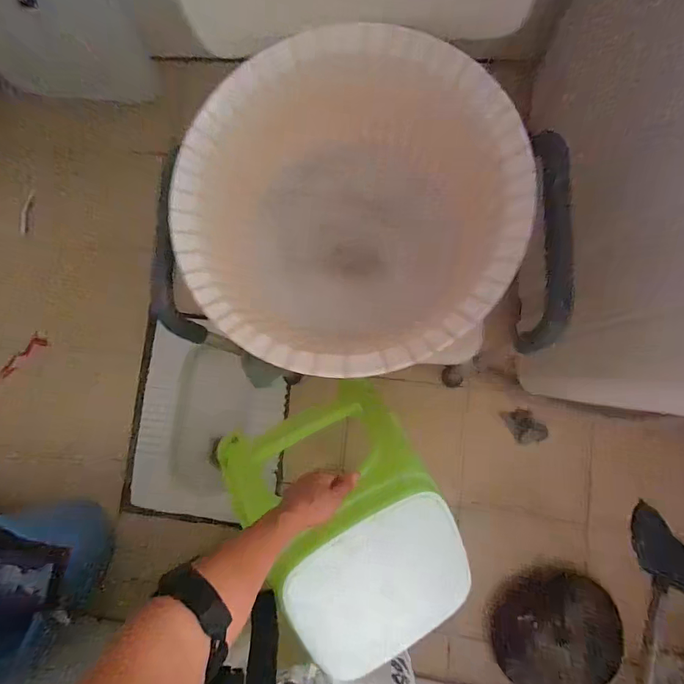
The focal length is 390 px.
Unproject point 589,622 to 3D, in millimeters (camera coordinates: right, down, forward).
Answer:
(561, 638, 875)

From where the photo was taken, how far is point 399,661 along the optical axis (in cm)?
60.5

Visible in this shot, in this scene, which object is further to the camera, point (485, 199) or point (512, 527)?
point (512, 527)

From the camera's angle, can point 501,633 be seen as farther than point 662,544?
Yes

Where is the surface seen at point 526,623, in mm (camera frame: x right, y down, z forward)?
(439, 671, 918)

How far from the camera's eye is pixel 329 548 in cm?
46.7

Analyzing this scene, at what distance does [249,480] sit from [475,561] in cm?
70.2

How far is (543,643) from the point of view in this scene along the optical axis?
892 mm

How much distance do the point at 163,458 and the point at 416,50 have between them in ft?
3.39

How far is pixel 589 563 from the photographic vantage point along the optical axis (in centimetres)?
90.5

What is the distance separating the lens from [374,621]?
528 mm

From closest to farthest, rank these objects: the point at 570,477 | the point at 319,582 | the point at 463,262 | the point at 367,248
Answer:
1. the point at 319,582
2. the point at 463,262
3. the point at 367,248
4. the point at 570,477

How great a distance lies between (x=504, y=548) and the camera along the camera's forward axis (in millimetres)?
979

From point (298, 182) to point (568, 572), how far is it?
1049 mm

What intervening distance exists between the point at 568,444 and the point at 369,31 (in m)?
0.92

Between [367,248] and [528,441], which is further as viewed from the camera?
[528,441]

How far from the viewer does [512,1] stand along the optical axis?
450mm

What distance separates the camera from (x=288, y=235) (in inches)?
22.73

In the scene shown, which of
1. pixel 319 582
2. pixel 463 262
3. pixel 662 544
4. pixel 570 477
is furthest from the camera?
pixel 570 477

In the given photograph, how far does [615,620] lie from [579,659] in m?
0.12

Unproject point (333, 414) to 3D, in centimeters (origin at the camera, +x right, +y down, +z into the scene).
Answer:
(-1.5, 12.8, 68.3)

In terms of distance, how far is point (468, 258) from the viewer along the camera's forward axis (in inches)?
20.16

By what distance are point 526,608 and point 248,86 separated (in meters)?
1.21
